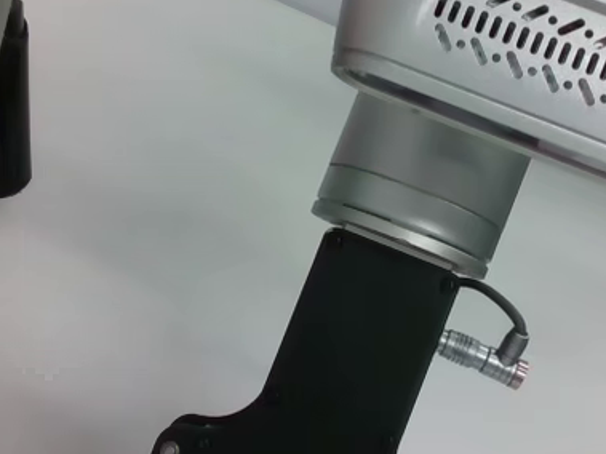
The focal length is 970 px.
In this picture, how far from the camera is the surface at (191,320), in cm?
Roughly 44.7 cm.

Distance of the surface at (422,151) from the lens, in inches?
The depth is 9.9 in.

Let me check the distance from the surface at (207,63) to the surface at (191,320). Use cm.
Looks like 27.4 cm.

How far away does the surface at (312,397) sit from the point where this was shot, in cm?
Approximately 26.0 cm.

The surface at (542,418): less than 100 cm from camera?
yes

